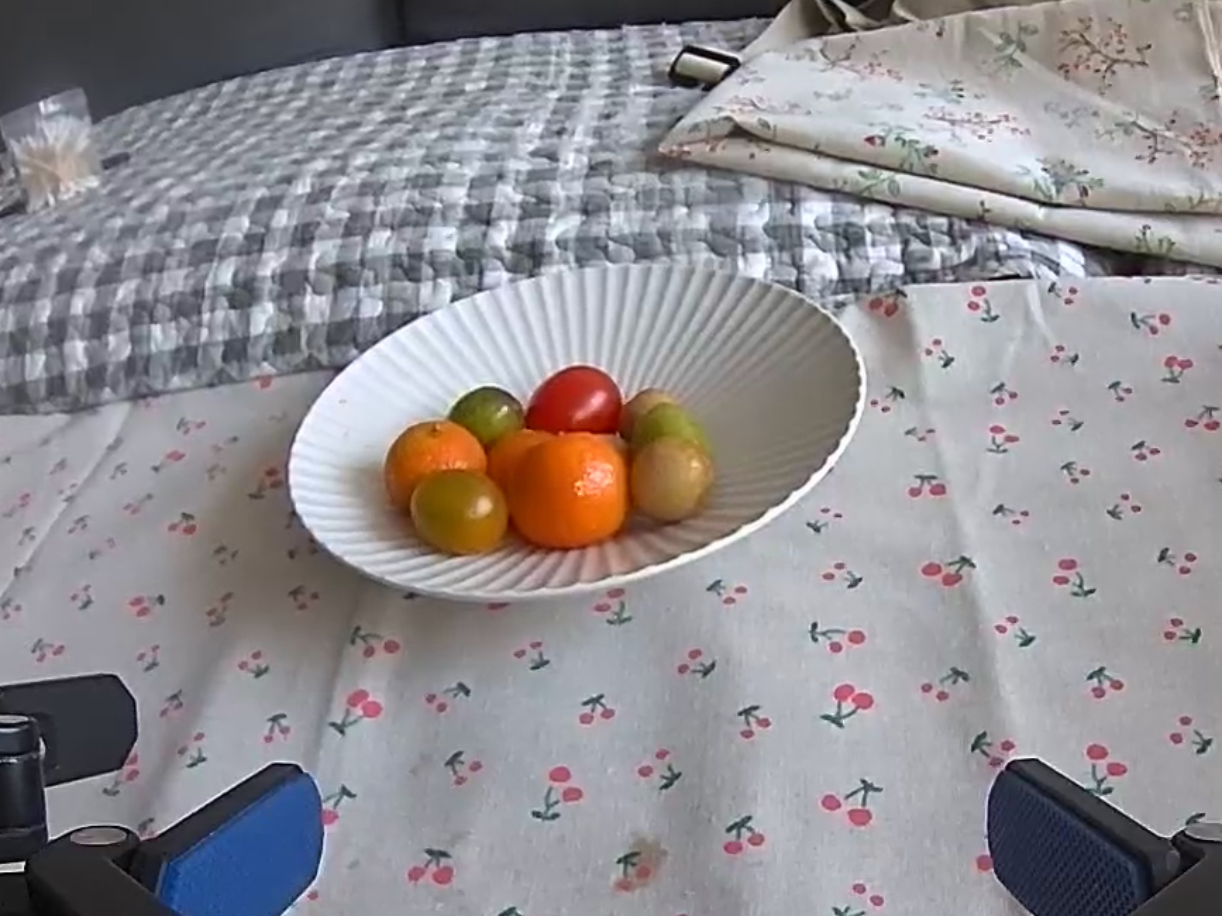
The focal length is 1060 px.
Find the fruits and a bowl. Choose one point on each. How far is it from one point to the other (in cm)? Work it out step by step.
Fruits: pixel (568, 491), depth ≈ 34.1 cm
Bowl: pixel (431, 336), depth ≈ 45.2 cm
Offset across the image ≈ 10.1 cm
Depth offset = 45.2 − 34.1 = 11.1 cm
Total distance = √(offset across the image² + depth offset²) = √(10.1² + 11.1²) = 15.0 cm
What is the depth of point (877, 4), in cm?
77.8
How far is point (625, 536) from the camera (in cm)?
35.7
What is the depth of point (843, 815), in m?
0.274
